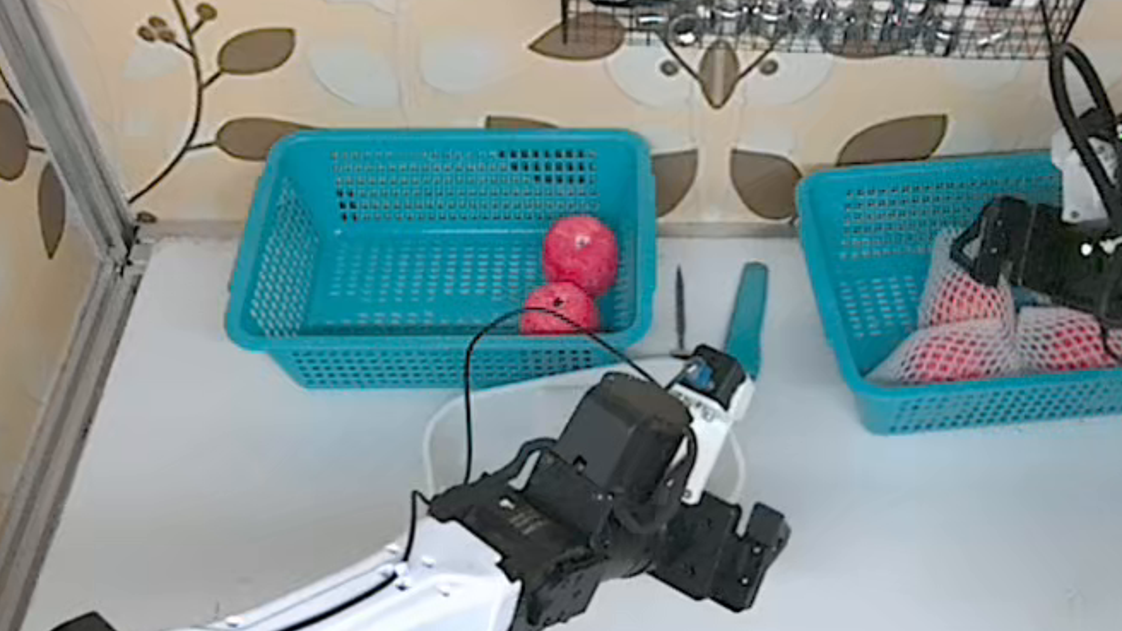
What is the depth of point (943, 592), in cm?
98.1
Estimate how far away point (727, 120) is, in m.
1.166
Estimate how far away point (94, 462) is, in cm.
108.2
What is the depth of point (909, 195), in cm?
114.7
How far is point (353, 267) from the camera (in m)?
1.210
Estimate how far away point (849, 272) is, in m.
1.193
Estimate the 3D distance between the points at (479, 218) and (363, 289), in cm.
13.1
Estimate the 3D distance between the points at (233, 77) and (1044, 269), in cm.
71.8
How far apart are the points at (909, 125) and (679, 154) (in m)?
0.214
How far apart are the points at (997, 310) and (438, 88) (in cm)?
53.2
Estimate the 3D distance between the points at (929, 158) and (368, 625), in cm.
82.1
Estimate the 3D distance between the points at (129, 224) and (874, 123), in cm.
74.3
